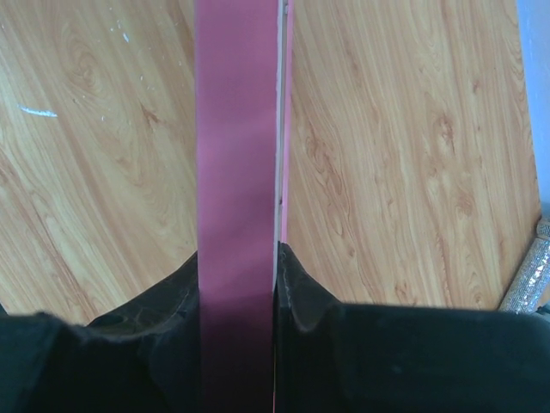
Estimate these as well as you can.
**Question:** What's the camera depth reading for the spot at pixel <335, 210> (cm)?
**Answer:** 46.1 centimeters

**Question:** Depth estimate for the spot at pixel <485, 298>, please. [cm]
**Answer:** 59.3 centimeters

**Question:** How much distance separates the camera from the spot at pixel <308, 203> (cm)?
**Answer:** 44.4 centimeters

**Question:** Guess how far the spot at pixel <94, 201> is from the lens. [cm]
**Answer:** 35.5 centimeters

**Question:** Which is closer to where the photo was taken from, the spot at pixel <508, 68> or the spot at pixel <441, 312>?
**Answer:** the spot at pixel <441, 312>

**Question:** Range to the spot at pixel <150, 87> (cm)?
**Answer:** 35.5 centimeters

